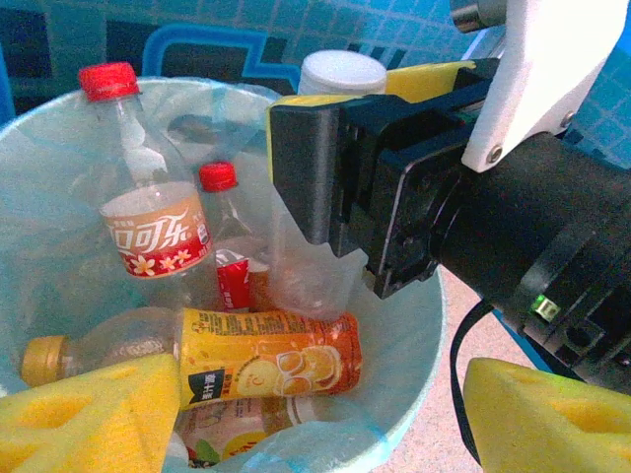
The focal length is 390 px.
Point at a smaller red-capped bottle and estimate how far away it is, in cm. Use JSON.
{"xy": [225, 236], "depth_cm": 33.1}
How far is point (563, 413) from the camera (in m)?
0.067
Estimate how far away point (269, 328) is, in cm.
25.3
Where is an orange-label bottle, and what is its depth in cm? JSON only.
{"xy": [266, 360], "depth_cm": 24.2}
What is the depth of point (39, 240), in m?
0.212
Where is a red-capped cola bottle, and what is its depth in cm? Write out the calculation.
Pixel: (148, 228)
Edges: (99, 204), (192, 176)
Apparent span = √((192 − 99)² + (204 − 176)²) = 97 px
Real span ≈ 6.2 cm
Depth = focal length × real span / apparent span = 390 × 6.2 / 97 = 24.9 cm
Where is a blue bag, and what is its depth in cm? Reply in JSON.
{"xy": [30, 158], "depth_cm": 19.9}
